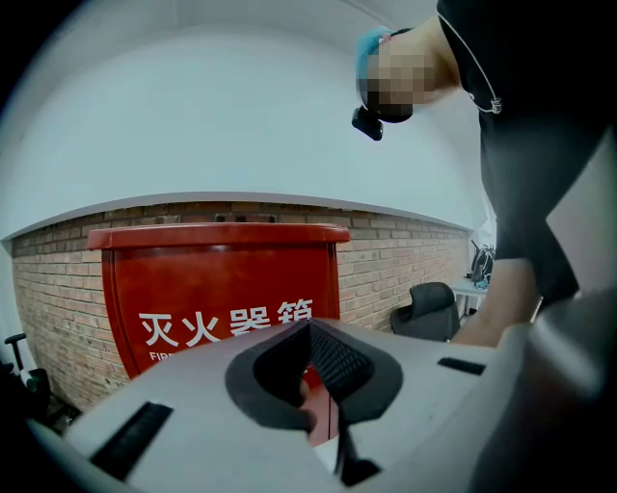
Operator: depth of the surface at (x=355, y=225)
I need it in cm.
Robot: 69.9
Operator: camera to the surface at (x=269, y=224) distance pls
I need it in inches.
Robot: 6.4
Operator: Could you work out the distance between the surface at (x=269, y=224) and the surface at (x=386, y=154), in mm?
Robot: 780
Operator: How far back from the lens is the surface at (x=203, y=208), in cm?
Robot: 45.1
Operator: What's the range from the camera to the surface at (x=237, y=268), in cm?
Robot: 15.1
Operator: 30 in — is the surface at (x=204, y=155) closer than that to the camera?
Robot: yes
